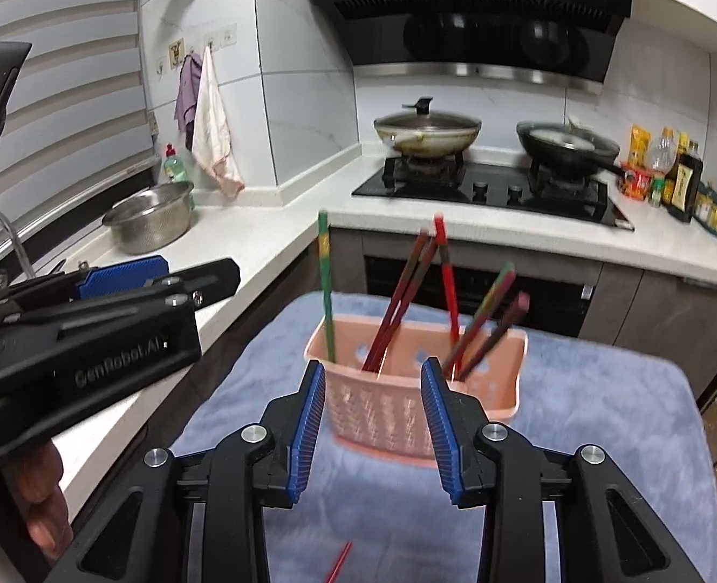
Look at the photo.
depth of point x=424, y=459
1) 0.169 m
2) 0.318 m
2)
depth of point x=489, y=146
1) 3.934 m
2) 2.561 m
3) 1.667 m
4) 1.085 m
4)
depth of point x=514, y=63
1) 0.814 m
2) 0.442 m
1)
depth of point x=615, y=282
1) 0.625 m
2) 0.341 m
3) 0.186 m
1)
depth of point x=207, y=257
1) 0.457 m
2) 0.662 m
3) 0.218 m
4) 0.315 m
2)
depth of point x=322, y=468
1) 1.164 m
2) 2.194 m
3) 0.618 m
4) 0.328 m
4)
